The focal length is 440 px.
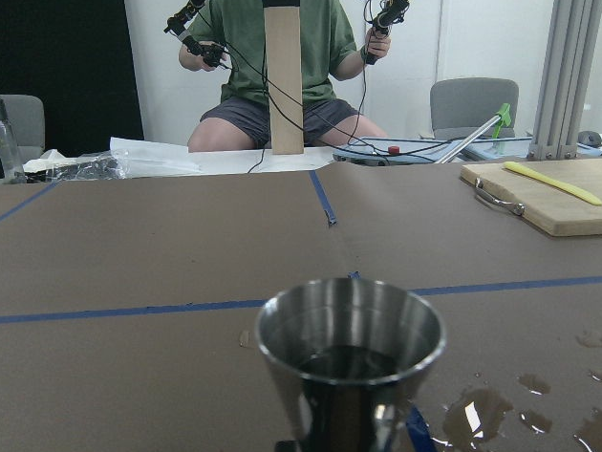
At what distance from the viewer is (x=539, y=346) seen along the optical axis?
11.24 inches

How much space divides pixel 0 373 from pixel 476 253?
385 mm

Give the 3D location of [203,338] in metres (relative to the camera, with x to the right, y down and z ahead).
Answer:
(-0.068, 0.078, 0.306)

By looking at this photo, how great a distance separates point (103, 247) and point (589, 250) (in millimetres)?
473

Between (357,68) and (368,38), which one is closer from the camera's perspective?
(368,38)

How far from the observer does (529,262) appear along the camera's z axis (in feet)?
1.30

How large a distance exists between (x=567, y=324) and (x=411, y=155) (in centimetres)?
83.4

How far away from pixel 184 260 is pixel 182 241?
1.86 inches

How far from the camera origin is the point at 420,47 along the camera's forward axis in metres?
2.53

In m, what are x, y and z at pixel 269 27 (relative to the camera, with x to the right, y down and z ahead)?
(-0.083, -0.534, 1.196)

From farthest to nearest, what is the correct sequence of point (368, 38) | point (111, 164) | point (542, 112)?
point (368, 38), point (111, 164), point (542, 112)

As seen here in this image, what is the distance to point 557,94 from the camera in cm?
67.7

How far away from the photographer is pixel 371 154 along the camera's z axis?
44.60 inches

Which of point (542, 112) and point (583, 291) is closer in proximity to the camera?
point (583, 291)

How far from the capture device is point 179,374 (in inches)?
10.72

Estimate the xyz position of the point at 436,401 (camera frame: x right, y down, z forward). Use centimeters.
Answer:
(7.4, 9.7, 24.4)

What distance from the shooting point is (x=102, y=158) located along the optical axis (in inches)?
38.85

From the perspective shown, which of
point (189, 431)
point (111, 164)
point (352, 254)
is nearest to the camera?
point (189, 431)

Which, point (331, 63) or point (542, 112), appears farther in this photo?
point (331, 63)

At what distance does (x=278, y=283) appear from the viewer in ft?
1.23

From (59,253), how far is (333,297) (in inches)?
14.67

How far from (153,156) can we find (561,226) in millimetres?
934

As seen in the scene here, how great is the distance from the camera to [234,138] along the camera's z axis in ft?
4.80
